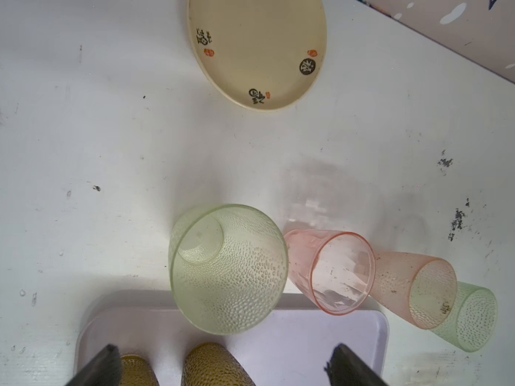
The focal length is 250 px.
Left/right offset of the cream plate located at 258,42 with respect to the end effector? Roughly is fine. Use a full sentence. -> Lining my fingers up with the cream plate located at 258,42 takes a sideways move of 4 centimetres to the right.
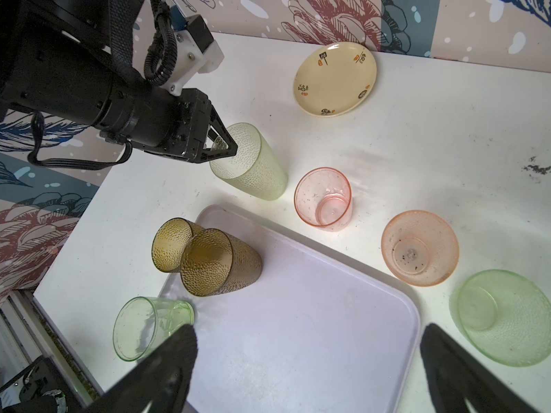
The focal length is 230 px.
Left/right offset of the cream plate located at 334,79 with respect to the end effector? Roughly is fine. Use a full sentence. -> Lining my fingers up with the cream plate located at 334,79 takes a sideways move of 4 centimetres to the right.
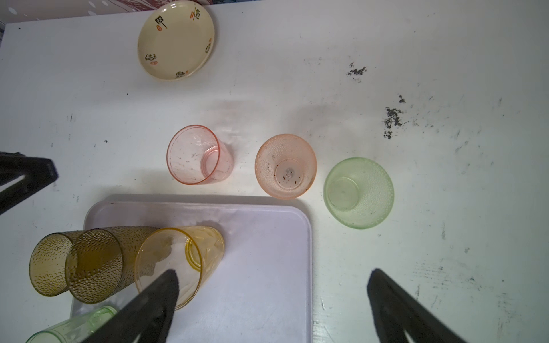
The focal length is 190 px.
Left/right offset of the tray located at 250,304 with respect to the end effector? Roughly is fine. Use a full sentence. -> Lining my fingers up with the tray located at 250,304 takes a sideways move of 3 centimetres to the left.
